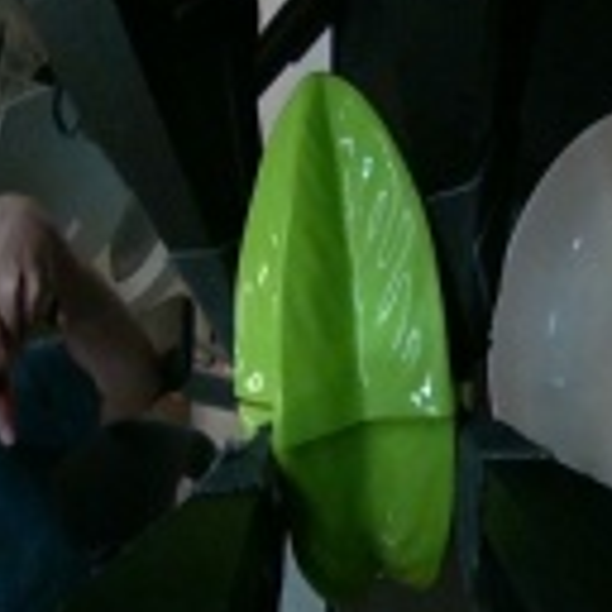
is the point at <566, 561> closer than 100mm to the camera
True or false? True
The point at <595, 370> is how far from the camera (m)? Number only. 0.292
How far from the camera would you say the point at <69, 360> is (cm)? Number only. 78.8
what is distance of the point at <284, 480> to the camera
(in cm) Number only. 12.0
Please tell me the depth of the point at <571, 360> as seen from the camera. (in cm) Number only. 30.0
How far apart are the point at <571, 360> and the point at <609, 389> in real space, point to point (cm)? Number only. 1.9
